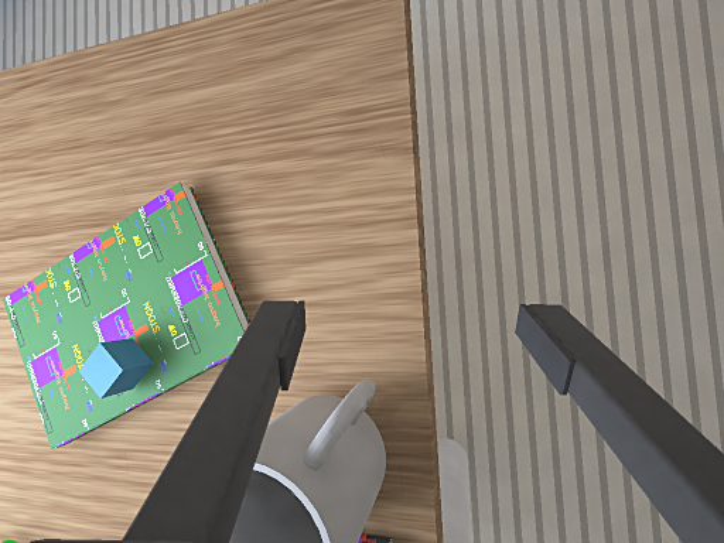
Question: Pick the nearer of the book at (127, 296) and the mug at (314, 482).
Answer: the mug

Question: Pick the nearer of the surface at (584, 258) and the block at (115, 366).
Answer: the block at (115, 366)

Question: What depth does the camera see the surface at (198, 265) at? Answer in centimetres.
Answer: roughly 28.9 centimetres

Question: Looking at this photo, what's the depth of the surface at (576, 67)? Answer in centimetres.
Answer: roughly 81.4 centimetres

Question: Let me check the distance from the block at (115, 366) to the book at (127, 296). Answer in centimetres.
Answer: roughly 6.0 centimetres

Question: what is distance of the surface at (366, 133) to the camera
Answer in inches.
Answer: roughly 10.9 inches

